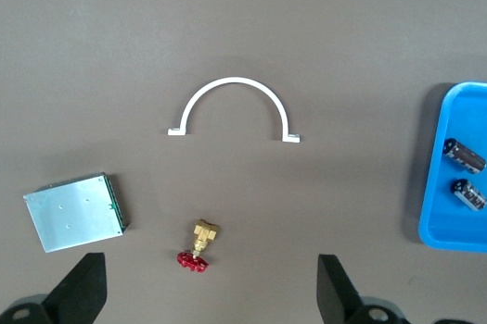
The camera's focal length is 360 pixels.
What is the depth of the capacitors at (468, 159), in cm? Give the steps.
True size ≈ 6.8 cm
Opposite edges: (444, 143), (483, 169)
Size in the image = √((483 − 444)² + (169 − 143)²) = 47 px
Distance from the camera = focal length × true size / size in the image = 360 × 6.8 / 47 = 52.1 cm
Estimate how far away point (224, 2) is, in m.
0.529
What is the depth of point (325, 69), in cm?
54.6
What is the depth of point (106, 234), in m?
0.552
